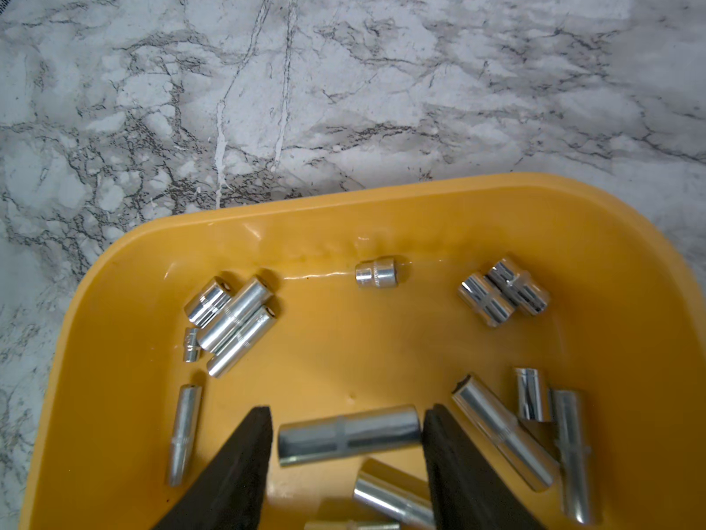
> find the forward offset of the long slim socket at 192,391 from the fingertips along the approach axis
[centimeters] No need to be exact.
6
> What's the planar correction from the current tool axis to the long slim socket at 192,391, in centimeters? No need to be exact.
9 left and 5 down
